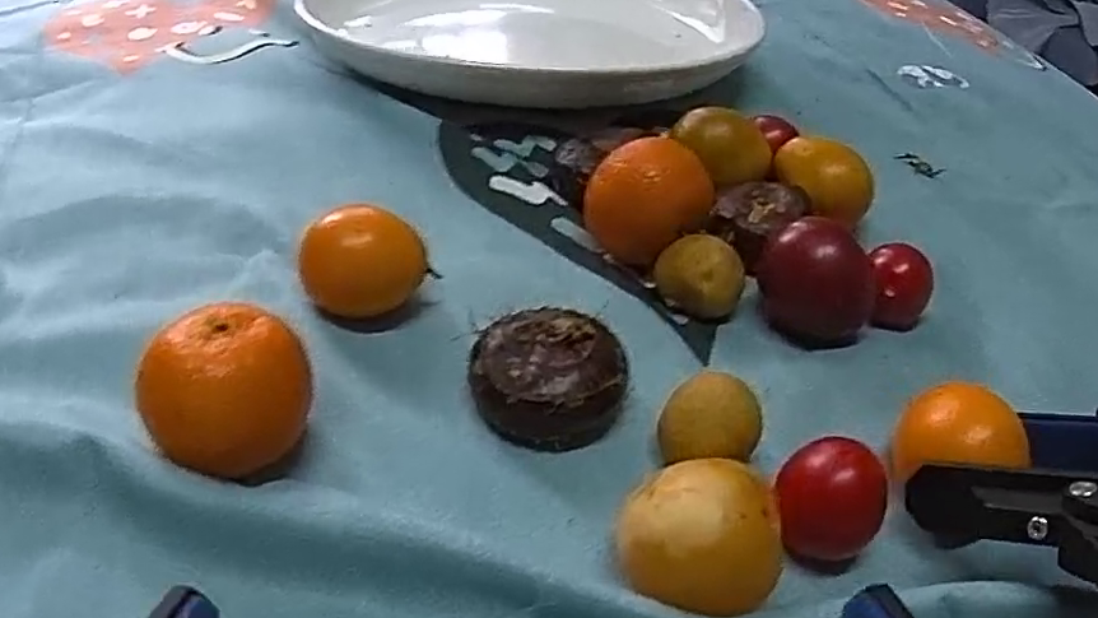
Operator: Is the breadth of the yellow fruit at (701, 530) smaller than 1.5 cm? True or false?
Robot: False
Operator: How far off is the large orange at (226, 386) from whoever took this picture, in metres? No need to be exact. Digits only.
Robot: 0.17
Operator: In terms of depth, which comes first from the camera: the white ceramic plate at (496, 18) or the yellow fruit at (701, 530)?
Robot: yellow fruit
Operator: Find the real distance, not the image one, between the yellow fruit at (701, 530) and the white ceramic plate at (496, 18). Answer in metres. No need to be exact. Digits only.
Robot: 0.38
